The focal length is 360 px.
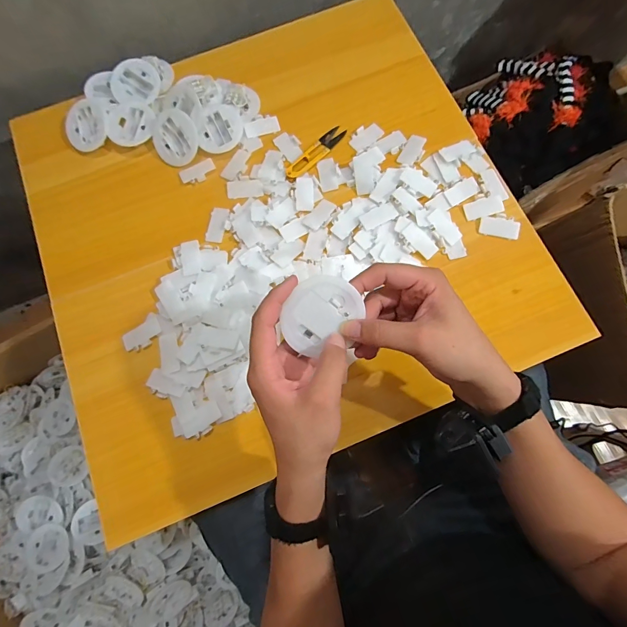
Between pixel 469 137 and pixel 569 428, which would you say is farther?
pixel 569 428

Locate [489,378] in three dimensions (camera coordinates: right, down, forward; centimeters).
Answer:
(13.4, 5.0, 26.8)

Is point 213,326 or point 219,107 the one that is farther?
point 219,107

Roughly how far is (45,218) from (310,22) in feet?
1.588

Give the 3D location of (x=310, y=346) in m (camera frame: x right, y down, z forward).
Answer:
(-0.002, 0.027, 0.291)

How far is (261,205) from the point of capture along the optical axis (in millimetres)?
469

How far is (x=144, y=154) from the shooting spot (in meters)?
0.506

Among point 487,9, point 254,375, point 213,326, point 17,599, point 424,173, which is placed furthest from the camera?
point 487,9

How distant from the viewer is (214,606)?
0.687m

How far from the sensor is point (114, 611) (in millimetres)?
560

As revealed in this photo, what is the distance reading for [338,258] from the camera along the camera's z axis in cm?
44.6

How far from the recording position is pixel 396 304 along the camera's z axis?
30.0 cm

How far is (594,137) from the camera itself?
68.1 centimetres

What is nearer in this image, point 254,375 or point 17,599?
point 254,375

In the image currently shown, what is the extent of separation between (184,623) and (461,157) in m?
0.898

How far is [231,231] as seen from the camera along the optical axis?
466 mm

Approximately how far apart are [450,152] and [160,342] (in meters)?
0.442

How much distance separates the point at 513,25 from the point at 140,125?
0.822 m

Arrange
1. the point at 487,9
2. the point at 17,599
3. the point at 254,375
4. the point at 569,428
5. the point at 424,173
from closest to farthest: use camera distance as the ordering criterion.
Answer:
the point at 254,375
the point at 424,173
the point at 17,599
the point at 487,9
the point at 569,428

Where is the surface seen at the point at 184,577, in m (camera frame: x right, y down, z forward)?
(-0.225, 0.463, 0.628)

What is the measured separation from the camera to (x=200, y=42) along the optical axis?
573 millimetres

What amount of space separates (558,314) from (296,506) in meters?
0.368
